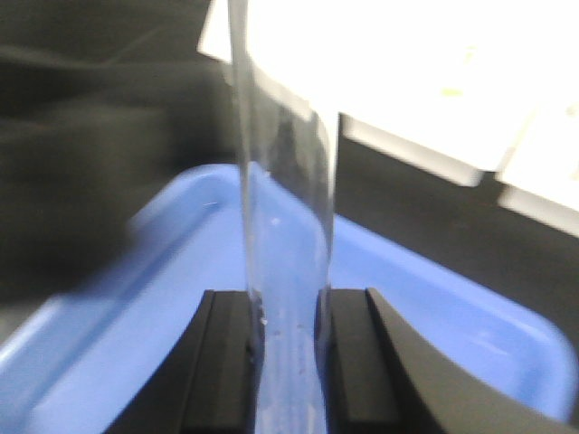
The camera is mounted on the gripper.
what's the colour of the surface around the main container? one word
Black
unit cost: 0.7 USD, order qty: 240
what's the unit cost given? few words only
0.7 USD
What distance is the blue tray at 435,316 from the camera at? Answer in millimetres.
338 millimeters or so.
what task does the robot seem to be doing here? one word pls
Picking
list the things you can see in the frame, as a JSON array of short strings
["blue tray", "clear plastic-like object", "black gripper fingers", "white blurry objects", "dark surface"]
